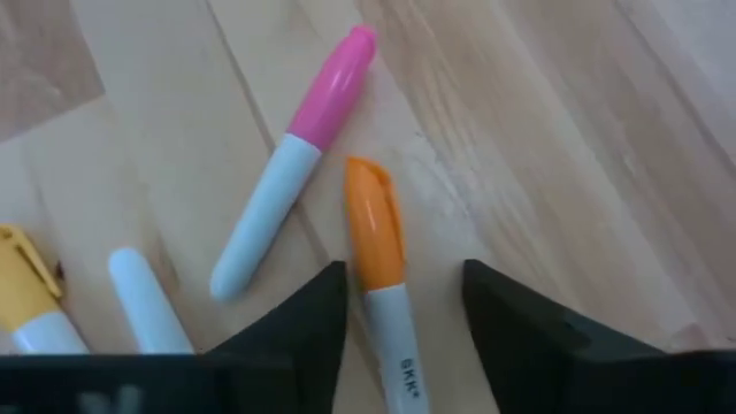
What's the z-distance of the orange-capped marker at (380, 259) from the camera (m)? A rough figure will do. 0.09
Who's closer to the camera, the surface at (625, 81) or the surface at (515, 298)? surface at (515, 298)
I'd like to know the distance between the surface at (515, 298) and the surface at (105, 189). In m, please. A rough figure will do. 0.11
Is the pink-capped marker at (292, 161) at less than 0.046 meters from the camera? no
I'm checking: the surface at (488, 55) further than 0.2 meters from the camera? no
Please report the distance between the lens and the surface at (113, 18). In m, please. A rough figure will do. 0.11
